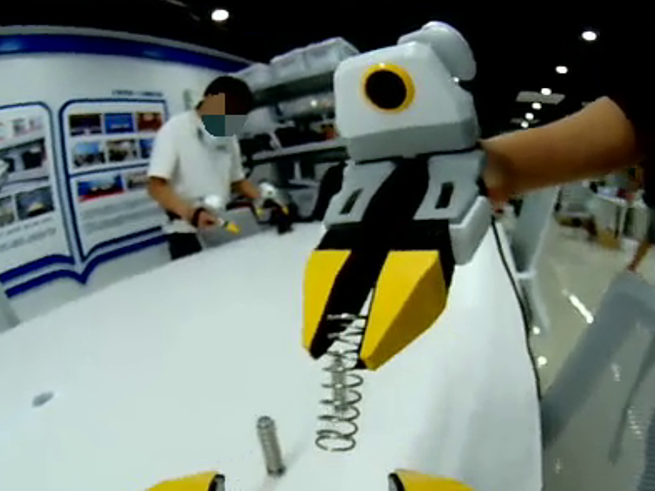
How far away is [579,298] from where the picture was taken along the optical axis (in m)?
2.357

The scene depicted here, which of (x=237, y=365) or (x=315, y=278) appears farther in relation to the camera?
(x=237, y=365)

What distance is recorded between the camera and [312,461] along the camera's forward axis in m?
0.258

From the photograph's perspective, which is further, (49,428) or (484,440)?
(49,428)

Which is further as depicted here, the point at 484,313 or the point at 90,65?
the point at 90,65

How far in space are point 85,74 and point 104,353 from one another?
235.6 centimetres

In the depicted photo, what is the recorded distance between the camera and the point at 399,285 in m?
0.125

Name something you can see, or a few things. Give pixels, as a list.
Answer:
- spring [339,391]

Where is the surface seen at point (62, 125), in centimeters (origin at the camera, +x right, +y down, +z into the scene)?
(-167.0, -88.3, 174.2)

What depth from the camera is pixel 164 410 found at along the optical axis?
0.340 meters

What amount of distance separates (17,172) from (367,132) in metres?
2.280

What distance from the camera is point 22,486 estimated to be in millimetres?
186

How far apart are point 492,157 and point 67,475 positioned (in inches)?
18.11

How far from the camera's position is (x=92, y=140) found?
77.45 inches

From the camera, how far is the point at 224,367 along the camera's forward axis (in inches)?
17.34

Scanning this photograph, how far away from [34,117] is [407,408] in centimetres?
246.3

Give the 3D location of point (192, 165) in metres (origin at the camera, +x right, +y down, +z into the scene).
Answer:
(-0.561, -0.358, 1.407)

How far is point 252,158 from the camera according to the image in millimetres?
2560
